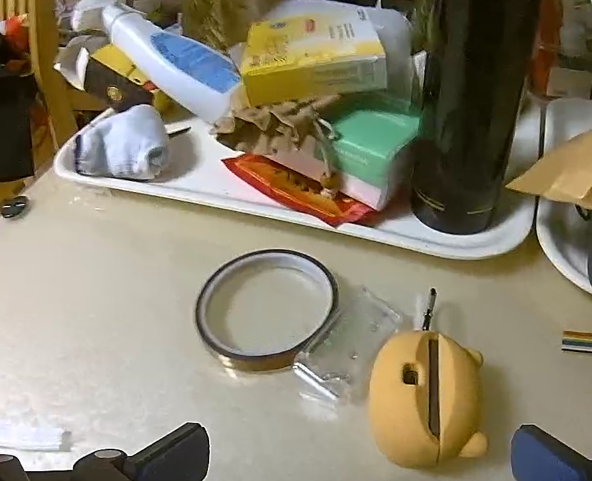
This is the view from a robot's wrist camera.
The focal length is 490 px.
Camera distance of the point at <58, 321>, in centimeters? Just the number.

31.4

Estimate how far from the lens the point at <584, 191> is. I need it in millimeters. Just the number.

235

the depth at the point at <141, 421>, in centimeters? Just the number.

25.3

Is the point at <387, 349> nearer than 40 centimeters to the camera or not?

yes

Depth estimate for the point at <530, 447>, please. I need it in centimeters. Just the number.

10.9

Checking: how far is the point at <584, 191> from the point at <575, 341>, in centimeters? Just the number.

9.2

